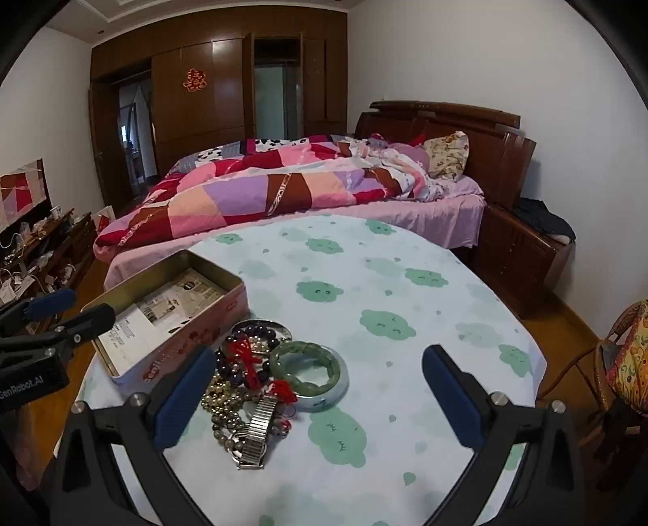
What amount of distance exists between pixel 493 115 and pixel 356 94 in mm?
2166

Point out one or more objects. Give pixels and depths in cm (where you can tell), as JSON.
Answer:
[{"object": "open metal tin", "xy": [239, 293], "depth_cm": 27.9}, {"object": "red tassel", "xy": [243, 352], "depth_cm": 22.8}, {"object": "wicker chair", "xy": [602, 375]}, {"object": "green jade bangle", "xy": [310, 374]}, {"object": "metal watch band", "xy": [259, 425]}, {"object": "dark bead bracelet", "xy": [255, 334]}]

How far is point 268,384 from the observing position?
0.727 ft

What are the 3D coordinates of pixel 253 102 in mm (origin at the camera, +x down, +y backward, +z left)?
(-1998, -2282, 725)

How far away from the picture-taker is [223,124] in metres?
2.498

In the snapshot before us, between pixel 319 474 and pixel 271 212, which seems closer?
pixel 319 474

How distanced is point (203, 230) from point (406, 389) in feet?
2.666

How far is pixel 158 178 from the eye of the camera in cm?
368.2

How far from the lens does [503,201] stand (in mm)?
1080

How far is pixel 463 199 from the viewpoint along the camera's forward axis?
113.7 centimetres

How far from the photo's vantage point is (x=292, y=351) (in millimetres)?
234

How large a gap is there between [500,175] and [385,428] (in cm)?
151.4

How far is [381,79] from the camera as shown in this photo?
80.74 inches

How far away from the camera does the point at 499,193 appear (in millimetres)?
1095

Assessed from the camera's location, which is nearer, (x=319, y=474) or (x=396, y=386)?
(x=319, y=474)

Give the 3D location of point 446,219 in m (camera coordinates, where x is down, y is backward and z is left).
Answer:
(-0.282, -1.077, -0.641)

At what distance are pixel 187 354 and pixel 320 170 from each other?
1016 millimetres
